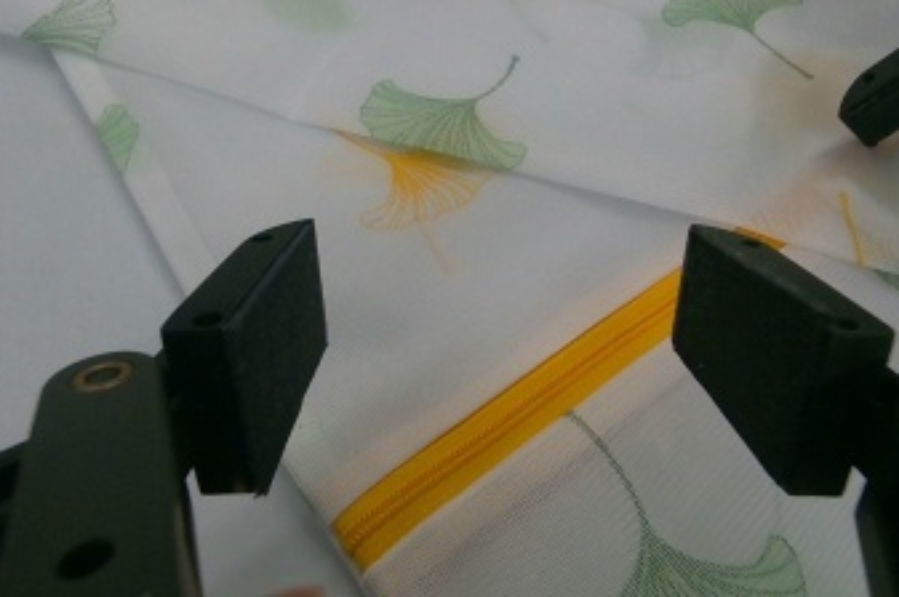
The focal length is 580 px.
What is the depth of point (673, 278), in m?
0.151
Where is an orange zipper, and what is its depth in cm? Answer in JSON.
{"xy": [524, 401], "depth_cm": 13.2}
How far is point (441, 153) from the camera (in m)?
0.174
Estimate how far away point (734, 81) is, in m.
0.191
